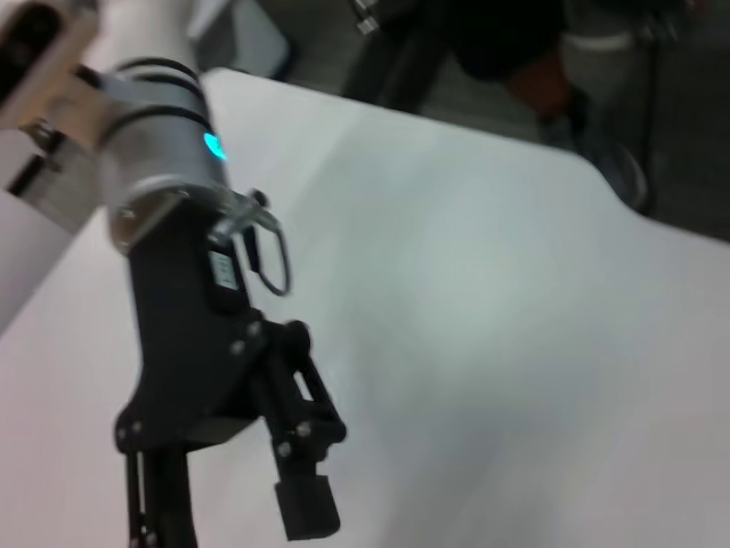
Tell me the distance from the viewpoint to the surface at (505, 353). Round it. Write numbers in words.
thirty-four centimetres
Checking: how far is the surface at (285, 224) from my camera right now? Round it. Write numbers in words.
forty-seven centimetres
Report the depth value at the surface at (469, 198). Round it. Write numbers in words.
thirty-nine centimetres
